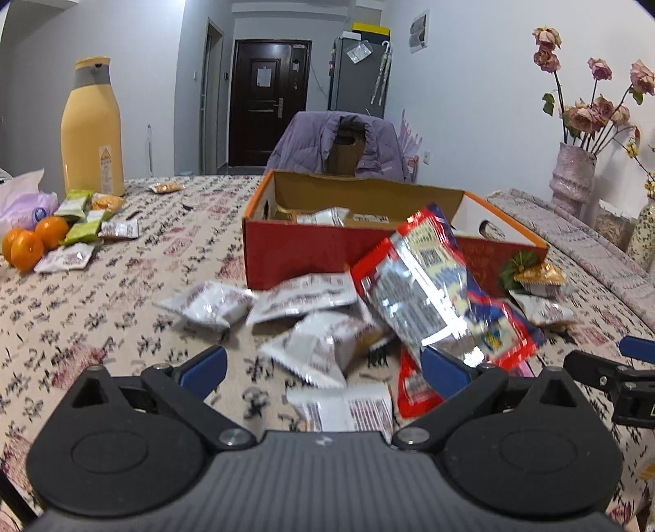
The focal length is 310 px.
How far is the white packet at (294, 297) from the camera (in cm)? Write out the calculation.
True span ≈ 8.3 cm
Opposite edges: (253, 307), (353, 283)
Span in pixels = √((353 − 253)² + (307 − 283)²) = 103 px
Distance = focal length × true span / span in pixels = 310 × 8.3 / 103 = 25.0 cm
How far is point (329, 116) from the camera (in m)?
1.17
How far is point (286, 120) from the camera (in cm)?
428.8
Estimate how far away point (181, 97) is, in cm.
228.3
